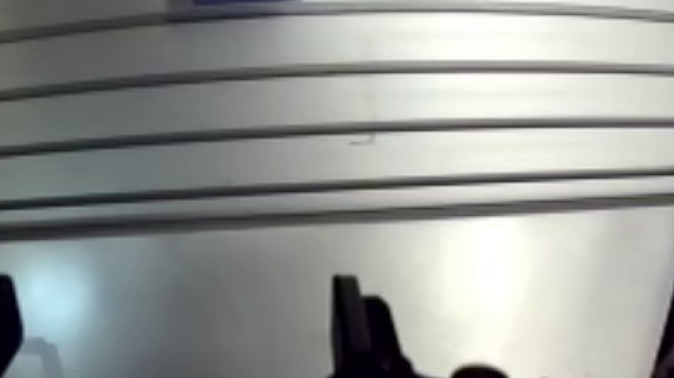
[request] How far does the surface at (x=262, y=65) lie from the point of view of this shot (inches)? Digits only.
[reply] 20.3
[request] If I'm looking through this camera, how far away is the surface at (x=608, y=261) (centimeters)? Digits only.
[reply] 59.7
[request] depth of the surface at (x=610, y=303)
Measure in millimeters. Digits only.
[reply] 614
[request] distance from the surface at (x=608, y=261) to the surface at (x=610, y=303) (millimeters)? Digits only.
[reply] 50
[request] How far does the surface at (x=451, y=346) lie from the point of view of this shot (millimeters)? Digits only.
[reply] 614
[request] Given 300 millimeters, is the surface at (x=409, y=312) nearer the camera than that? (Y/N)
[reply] N
